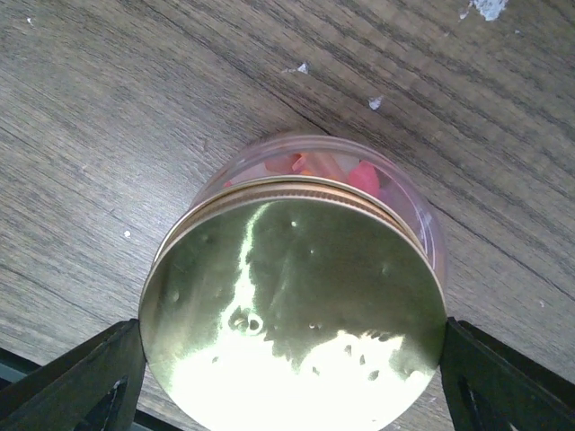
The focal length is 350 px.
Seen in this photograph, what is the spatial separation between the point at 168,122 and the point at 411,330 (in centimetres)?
12.4

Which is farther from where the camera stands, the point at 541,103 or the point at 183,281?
the point at 541,103

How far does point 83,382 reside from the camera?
0.069 metres

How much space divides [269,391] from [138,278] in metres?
0.102

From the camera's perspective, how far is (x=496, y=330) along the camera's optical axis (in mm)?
180

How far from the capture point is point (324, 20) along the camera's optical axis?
0.140 m

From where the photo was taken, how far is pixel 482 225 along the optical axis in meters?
0.165

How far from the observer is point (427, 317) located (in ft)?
0.292

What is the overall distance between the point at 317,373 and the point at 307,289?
2.4 cm

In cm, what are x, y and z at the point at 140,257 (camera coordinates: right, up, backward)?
(-6.9, -2.0, -16.7)

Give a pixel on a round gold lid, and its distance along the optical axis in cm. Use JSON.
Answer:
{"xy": [296, 296], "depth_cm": 8.7}

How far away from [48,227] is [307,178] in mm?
138

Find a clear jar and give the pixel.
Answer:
(238, 166)

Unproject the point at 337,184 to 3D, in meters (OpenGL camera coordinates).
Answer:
(0.013, 0.008, -0.090)

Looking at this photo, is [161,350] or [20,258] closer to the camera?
[161,350]

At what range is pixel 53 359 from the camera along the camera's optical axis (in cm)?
18.2

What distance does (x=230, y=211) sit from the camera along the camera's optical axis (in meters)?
0.082

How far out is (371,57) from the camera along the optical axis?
14.4 centimetres

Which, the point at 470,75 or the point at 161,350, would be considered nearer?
the point at 161,350
